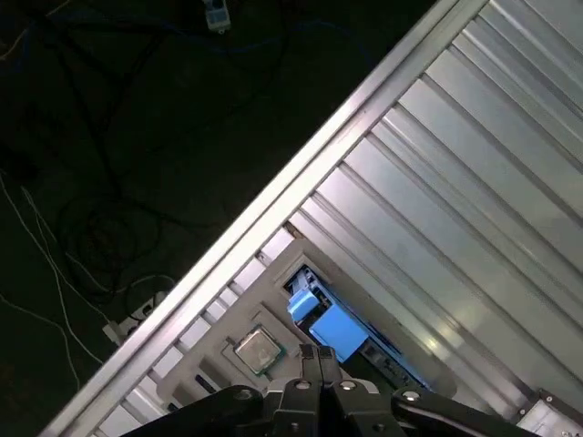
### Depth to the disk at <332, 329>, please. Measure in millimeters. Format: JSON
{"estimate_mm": 194}

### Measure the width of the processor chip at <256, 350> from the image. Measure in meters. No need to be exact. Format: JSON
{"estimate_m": 0.04}

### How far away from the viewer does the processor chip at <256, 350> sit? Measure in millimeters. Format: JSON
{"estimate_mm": 333}

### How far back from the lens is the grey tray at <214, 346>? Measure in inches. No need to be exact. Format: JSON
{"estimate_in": 14}

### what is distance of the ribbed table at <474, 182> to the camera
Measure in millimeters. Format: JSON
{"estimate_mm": 354}

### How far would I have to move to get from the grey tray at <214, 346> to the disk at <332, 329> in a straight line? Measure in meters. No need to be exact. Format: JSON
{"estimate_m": 0.19}

